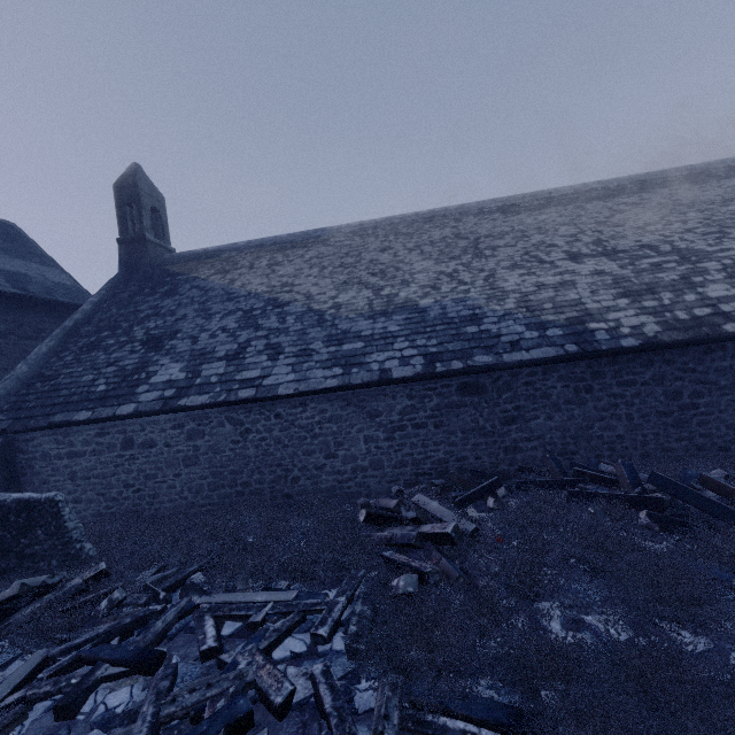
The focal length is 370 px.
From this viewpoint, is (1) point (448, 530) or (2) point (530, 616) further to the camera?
(1) point (448, 530)

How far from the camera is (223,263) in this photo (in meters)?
14.1

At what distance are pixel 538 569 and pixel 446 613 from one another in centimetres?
174

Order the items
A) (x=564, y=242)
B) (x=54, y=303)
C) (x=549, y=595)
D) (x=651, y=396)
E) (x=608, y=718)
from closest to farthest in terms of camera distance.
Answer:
(x=608, y=718) → (x=549, y=595) → (x=651, y=396) → (x=564, y=242) → (x=54, y=303)

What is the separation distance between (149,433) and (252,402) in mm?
2755

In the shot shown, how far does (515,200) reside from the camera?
14195 millimetres

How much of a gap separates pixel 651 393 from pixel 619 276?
337 cm

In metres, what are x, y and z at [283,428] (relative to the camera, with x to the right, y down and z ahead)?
(-1.98, 1.44, 8.64)

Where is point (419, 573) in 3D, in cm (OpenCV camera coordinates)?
(67, 266, 475)

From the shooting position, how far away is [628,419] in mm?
7906

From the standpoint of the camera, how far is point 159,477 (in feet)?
29.4

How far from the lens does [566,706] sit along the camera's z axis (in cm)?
287

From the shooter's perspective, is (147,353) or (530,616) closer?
(530,616)

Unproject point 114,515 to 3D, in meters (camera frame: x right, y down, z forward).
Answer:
(-6.02, 3.51, 8.73)

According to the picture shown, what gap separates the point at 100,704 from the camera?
3773mm

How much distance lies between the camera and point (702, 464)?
735 cm

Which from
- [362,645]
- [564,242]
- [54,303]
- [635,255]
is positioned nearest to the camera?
[362,645]

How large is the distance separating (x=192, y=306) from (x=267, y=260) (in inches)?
129

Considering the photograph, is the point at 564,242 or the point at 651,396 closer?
the point at 651,396

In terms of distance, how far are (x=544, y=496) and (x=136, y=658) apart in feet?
21.8

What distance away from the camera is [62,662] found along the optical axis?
4.30 metres

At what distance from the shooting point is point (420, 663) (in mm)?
3395

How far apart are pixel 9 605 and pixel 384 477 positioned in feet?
21.9
